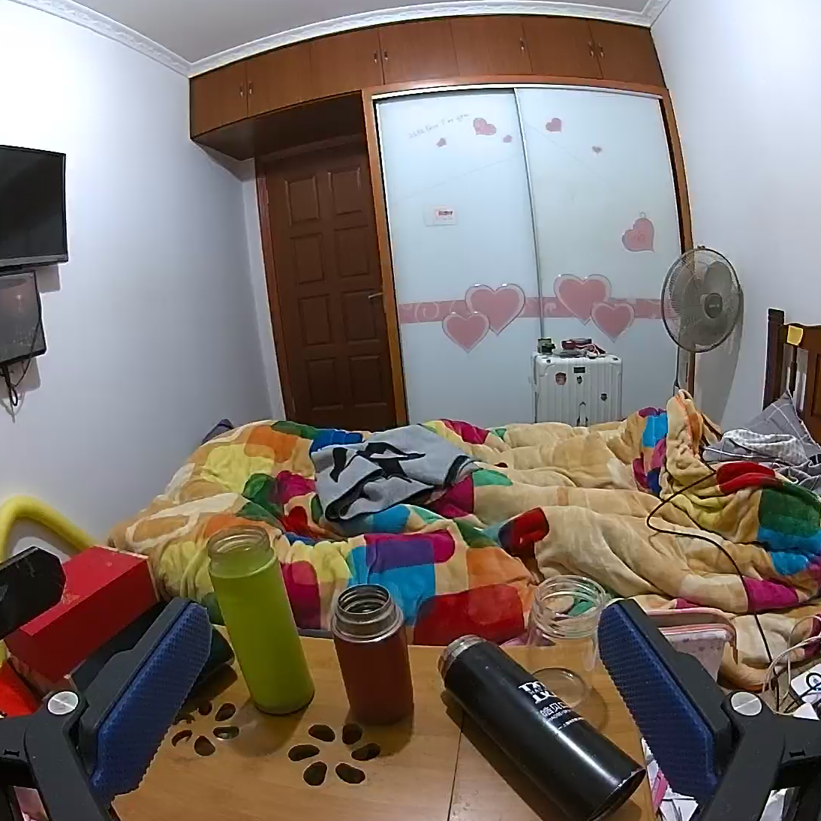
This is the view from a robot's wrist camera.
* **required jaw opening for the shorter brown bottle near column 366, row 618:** 57 mm
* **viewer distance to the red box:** 622 mm
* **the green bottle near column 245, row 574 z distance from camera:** 346 mm
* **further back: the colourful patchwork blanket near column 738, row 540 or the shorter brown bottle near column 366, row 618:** The colourful patchwork blanket
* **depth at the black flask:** 264 mm
